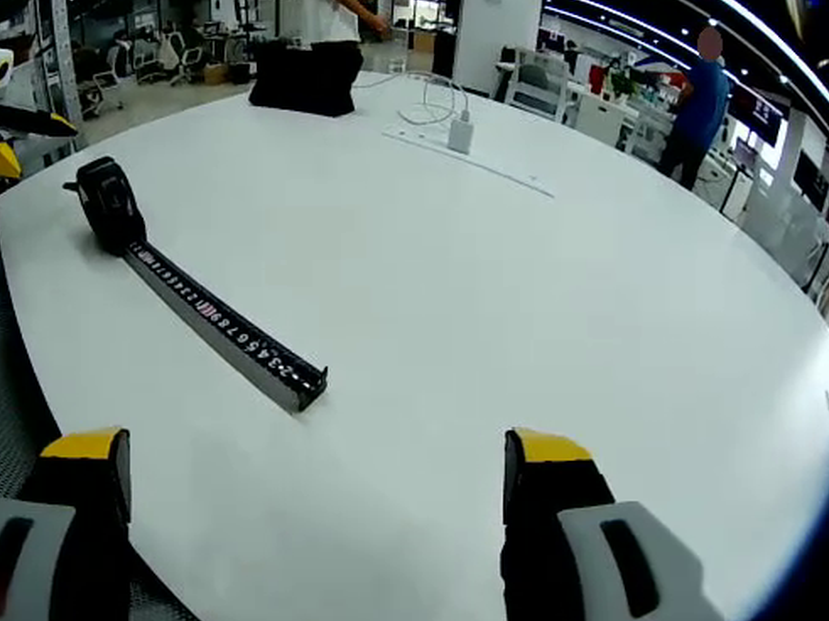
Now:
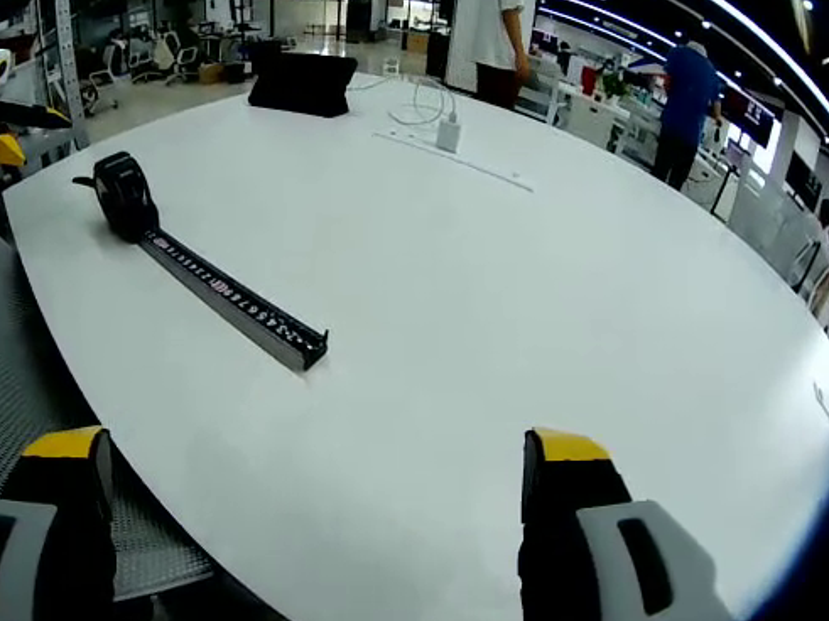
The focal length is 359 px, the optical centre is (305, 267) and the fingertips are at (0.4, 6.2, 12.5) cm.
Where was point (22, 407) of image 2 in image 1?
[1, 437]
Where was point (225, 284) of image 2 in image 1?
[213, 307]
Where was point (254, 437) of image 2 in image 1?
[247, 469]
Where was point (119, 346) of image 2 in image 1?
[95, 374]
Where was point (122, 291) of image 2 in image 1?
[105, 308]
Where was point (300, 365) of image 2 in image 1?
[295, 405]
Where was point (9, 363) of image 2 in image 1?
out of view
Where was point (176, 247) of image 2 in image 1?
[162, 262]
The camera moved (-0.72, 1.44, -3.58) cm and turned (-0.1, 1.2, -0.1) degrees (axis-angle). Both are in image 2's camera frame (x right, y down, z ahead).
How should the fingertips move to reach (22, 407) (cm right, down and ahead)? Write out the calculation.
Match in image 1: (1, 437)
Lens distortion: too large to triangulate
Depth: about 18.6 cm
Right of the camera: about -20.7 cm
Down from the camera: about 10.2 cm
Offset = (right, down, depth) - fingertips = (-20.7, 10.2, 18.6) - (0.4, 6.2, 12.5) = (-21.1, 4.0, 6.1) cm
Between the fingers? no
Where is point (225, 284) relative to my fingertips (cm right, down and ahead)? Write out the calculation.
Match in image 1: (213, 307)
Lens distortion: small
Without the rotation = (213, 307) rotated by (0.1, -1.2, 0.1) degrees = (205, 306)
Parallax in y = 306 - 284 = 22 px
Pixels from centre = 306 - 267 = 39 px
Depth = (focal length * move down - pixels from centre * move ahead) / parallax = (359 * 1.44 - 39 * (-3.58)) / 22 = (516.96 - (-139.62)) / 22 = 656.58 / 22 = 29.8 cm
Right of the camera = (x - centre x) * depth / focal length = (225 - 305) * 29.8 / 359 = -6.6 cm
Down from the camera = (y - centre y) * depth / focal length = (284 - 267) * 29.8 / 359 = 1.4 cm
Offset = (right, down, depth) - fingertips = (-6.6, 1.4, 29.8) - (0.4, 6.2, 12.5) = (-7.0, -4.8, 17.3) cm
Between the fingers? no
